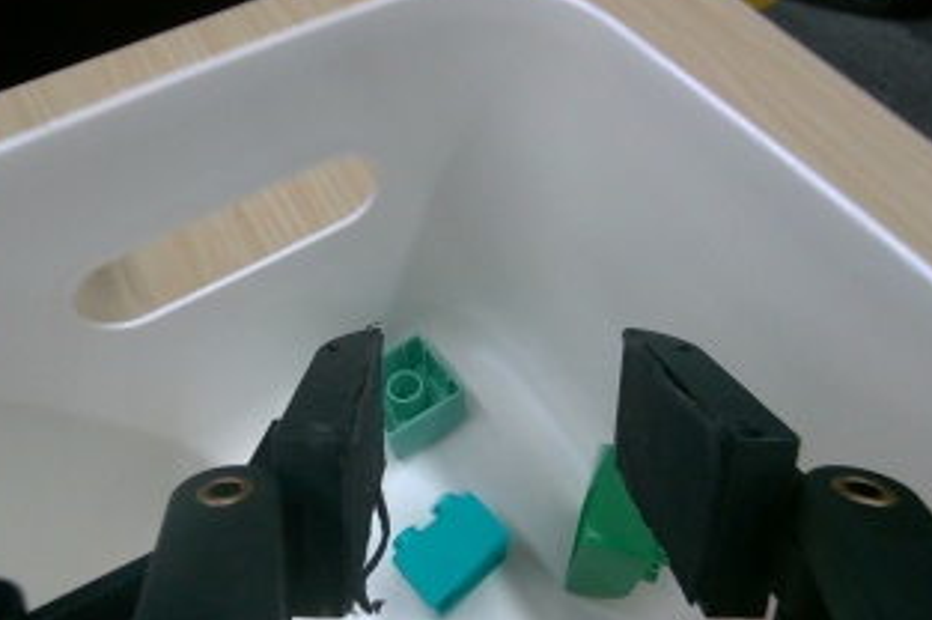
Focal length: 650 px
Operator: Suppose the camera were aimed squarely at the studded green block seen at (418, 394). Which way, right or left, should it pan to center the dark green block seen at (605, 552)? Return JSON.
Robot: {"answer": "right"}
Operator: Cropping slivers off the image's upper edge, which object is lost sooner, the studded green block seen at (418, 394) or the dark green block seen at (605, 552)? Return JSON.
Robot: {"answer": "the studded green block"}
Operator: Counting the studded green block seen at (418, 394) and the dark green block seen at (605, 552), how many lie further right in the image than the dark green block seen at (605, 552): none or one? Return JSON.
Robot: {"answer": "none"}
